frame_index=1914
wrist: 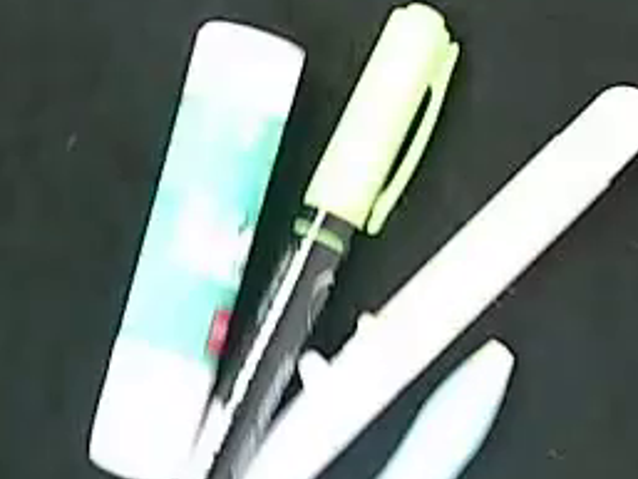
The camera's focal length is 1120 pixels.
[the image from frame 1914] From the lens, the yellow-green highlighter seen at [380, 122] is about 20.9 cm away.
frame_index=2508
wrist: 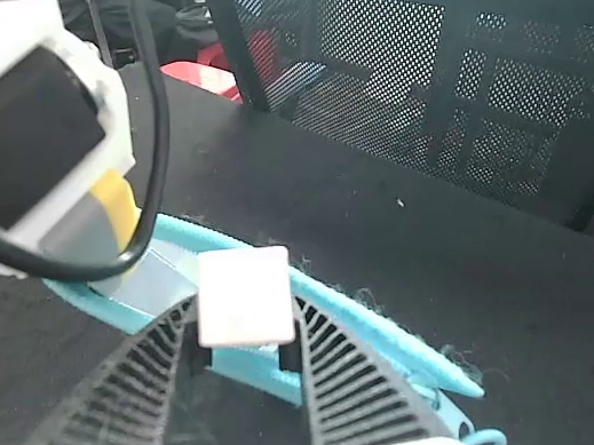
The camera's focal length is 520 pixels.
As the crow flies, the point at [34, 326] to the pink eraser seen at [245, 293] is 28.4 cm.
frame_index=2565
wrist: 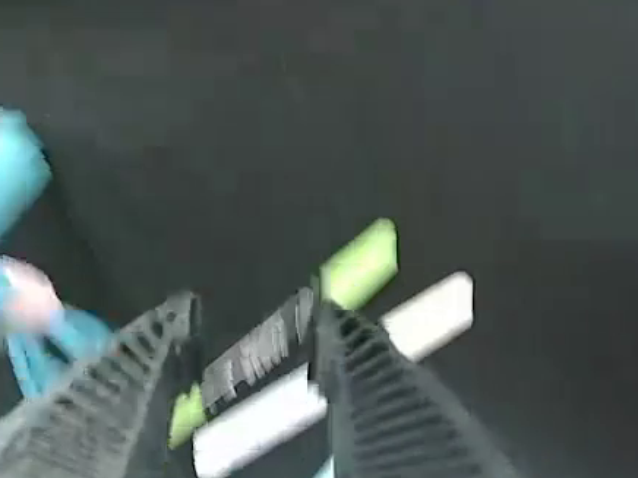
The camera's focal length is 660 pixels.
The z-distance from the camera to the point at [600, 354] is 31.7 cm.
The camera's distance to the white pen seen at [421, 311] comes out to 31.7 cm.
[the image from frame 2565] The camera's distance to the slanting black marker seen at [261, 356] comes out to 30.7 cm.
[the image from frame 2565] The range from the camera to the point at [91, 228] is 31.9 cm.
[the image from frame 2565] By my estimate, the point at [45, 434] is 8.8 cm from the camera.
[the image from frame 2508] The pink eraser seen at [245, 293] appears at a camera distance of 11.6 cm.
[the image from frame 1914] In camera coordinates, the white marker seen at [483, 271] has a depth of 21.1 cm.
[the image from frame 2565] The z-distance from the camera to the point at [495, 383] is 31.0 cm.
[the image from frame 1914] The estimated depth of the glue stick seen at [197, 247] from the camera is 20.6 cm.
